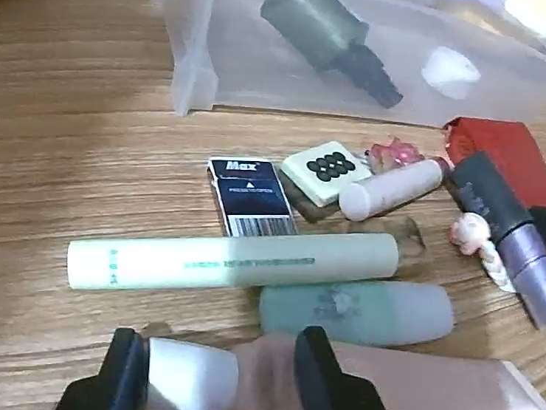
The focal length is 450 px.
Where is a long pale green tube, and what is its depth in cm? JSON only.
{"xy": [232, 260], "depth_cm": 13.8}
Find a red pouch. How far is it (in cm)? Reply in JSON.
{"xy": [502, 145], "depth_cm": 21.5}
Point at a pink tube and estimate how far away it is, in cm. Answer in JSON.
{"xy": [406, 388], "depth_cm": 12.8}
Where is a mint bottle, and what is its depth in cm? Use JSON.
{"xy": [358, 313], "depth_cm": 14.1}
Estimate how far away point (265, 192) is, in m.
0.18
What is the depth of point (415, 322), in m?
0.15
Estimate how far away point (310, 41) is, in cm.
19.3
